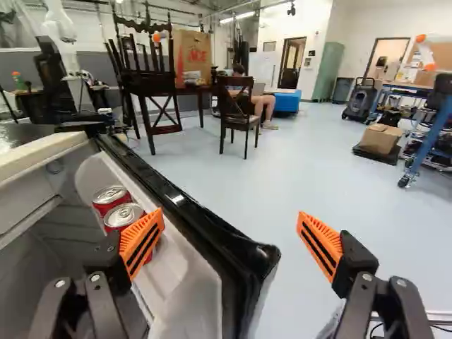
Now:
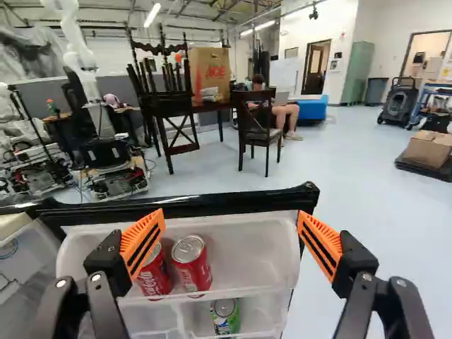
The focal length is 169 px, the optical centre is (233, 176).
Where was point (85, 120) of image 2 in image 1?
[59, 95]
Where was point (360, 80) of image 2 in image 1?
[330, 78]
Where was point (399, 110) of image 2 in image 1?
[360, 107]
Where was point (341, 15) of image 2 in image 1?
[316, 15]
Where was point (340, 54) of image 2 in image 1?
[313, 52]
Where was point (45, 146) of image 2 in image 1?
[17, 120]
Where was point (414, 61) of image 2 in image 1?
[377, 65]
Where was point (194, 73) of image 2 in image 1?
[177, 55]
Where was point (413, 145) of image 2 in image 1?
[367, 135]
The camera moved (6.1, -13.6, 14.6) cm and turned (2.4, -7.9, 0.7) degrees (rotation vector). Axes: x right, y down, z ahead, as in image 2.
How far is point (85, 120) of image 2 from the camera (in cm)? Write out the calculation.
In image 1: (59, 95)
Lens distortion: too large to triangulate
Estimated depth ≈ 201.4 cm
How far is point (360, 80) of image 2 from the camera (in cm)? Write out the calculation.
In image 1: (330, 78)
Lens distortion: small
Without the rotation = (330, 78) rotated by (-2.4, 7.9, -0.7) degrees = (360, 77)
Disparity in y = 77 - 80 = -3 px, too small to triangulate
Estimated depth ≈ 602.3 cm
